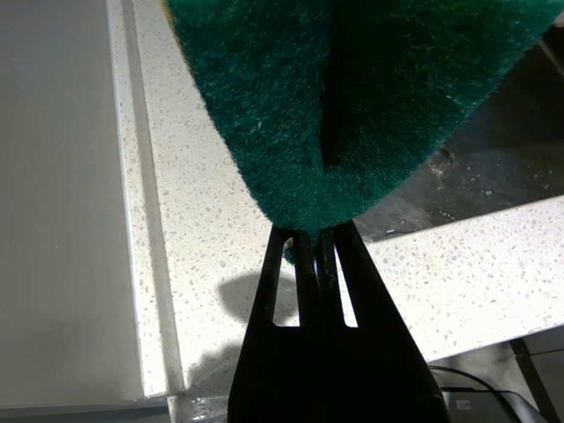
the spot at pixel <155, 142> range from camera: 38.3 cm
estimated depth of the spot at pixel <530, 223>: 33.8 cm
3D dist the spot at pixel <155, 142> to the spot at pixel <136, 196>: 8.2 cm
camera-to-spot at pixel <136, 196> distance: 32.1 cm
